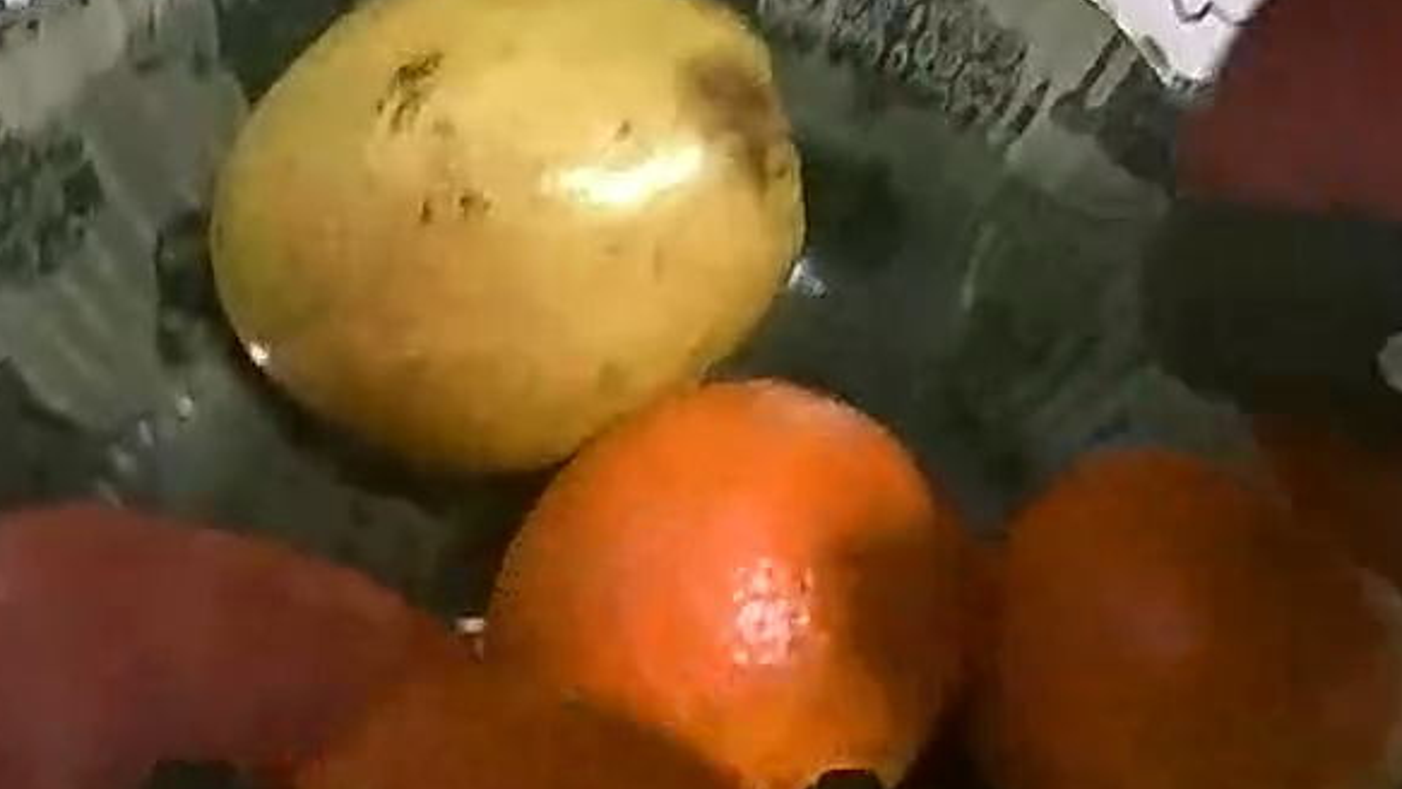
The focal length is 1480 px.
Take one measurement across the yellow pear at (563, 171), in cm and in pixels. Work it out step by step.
True size ≈ 7.9 cm
Endpoints: (248, 354), (773, 51)
Apparent size = √((773 − 248)² + (354 − 51)²) = 606 px
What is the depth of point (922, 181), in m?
0.25
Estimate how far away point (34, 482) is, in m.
0.21
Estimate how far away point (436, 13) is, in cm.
18.1
